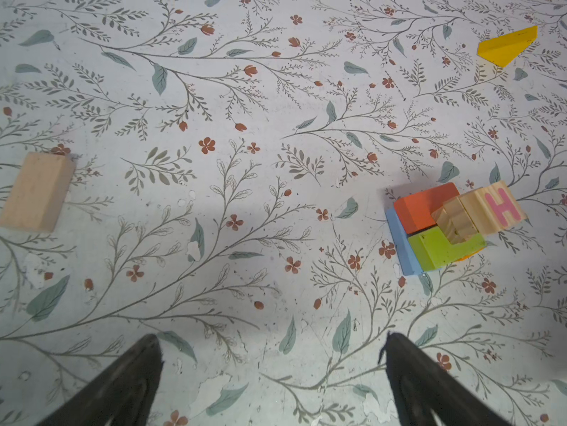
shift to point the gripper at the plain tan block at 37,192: left 7 inches and up 1 inch
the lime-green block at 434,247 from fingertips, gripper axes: right 5 inches, down 1 inch and forward 4 inches
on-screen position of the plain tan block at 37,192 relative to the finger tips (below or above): above
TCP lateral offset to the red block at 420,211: right 5 inches
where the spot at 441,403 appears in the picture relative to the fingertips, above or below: below
